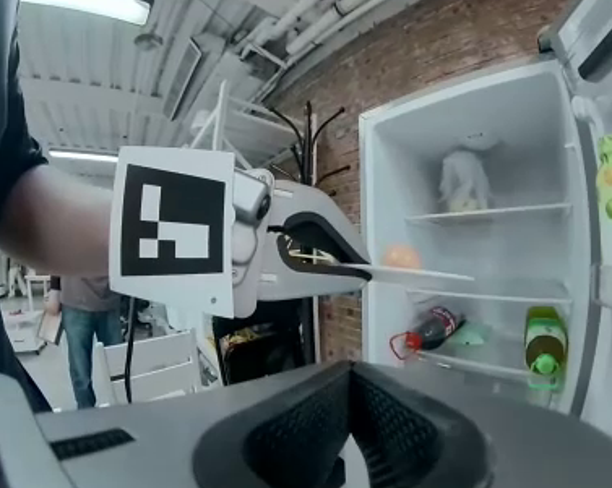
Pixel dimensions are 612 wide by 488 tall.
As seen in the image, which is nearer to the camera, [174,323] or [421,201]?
[421,201]

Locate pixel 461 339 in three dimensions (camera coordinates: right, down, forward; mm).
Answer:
(436, 281, 581)

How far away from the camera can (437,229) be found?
0.760 metres

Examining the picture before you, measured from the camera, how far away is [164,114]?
247.2 centimetres

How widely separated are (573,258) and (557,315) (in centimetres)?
18.8

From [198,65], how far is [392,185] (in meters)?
2.050

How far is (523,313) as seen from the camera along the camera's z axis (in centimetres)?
55.3

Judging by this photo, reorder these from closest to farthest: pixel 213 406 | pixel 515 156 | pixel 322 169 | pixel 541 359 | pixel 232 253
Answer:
pixel 213 406 < pixel 232 253 < pixel 541 359 < pixel 515 156 < pixel 322 169

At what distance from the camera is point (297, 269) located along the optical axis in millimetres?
188

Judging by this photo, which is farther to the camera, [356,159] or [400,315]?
[356,159]

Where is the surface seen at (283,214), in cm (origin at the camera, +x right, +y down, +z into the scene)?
(-1.7, -2.1, 18.3)

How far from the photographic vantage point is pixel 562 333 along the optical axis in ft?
1.064

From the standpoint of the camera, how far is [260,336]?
130.0 cm

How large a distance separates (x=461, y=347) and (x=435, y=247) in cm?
34.1

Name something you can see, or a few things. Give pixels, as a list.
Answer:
- egg [403, 256]
- plate [432, 278]

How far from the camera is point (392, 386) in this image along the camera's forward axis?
7.8cm

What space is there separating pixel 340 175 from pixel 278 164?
2.348 ft

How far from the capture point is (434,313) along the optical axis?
0.604 meters
